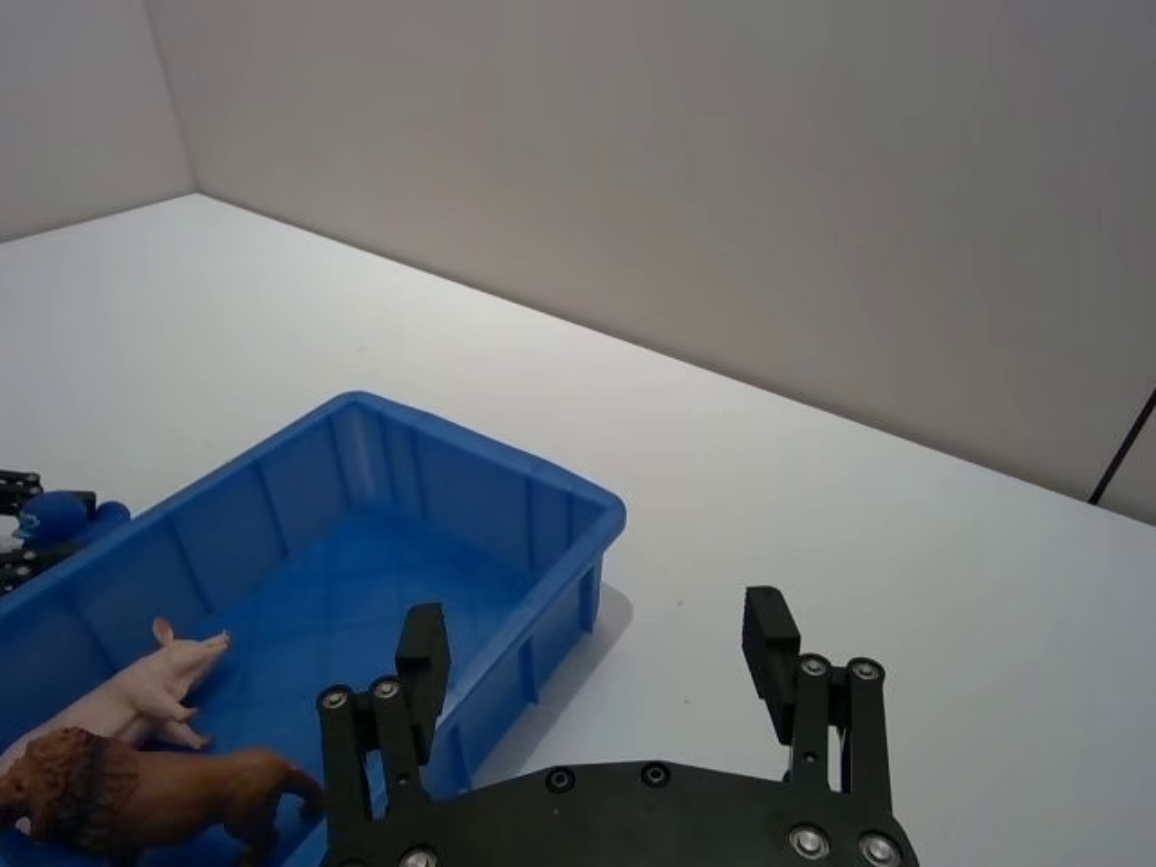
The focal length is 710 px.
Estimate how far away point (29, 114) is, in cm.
70.4
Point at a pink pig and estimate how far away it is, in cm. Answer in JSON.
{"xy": [125, 687], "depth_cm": 28.1}
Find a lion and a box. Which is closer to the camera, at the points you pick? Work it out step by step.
Lion: pixel (125, 795), depth ≈ 22.1 cm
Box: pixel (540, 486), depth ≈ 33.9 cm
Depths: 22.1 < 33.9
Closer to the camera: lion
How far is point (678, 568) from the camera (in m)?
0.389
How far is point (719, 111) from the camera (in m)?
0.466
